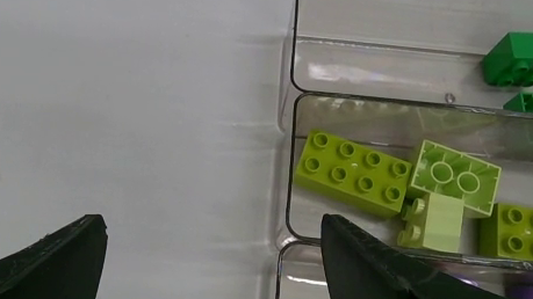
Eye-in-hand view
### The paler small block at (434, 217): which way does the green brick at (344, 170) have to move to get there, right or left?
right

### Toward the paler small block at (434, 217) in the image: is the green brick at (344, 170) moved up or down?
down

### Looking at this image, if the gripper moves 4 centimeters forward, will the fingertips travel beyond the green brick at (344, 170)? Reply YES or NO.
NO

